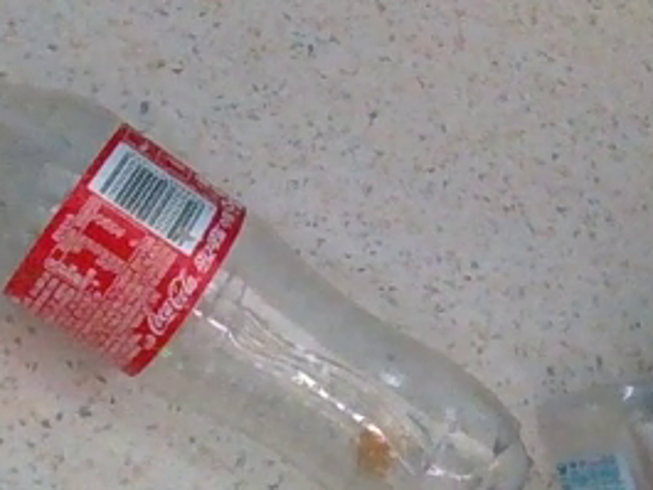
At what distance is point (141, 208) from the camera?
264 mm

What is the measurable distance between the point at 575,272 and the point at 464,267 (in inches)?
2.25

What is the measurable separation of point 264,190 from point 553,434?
0.467ft

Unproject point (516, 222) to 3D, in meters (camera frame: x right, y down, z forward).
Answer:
(0.080, -0.010, 0.404)

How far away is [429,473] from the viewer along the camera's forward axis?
0.298 m

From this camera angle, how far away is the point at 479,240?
0.393 meters

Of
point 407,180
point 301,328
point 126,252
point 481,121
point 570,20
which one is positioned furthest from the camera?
point 570,20

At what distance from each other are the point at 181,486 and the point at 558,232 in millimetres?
196

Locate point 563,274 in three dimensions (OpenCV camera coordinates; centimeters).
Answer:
(10.0, 1.2, 40.6)

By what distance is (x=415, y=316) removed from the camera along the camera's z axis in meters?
0.367

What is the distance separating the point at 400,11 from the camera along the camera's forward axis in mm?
412

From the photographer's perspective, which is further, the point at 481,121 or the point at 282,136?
the point at 481,121

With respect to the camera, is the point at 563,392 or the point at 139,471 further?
the point at 563,392

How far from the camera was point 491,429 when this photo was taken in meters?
0.306

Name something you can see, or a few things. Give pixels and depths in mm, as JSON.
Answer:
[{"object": "cola bottle", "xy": [208, 304], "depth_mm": 268}]

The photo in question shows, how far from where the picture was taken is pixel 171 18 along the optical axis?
1.182 feet

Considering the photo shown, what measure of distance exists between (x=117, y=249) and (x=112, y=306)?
1.6cm

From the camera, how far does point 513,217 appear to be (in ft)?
1.327
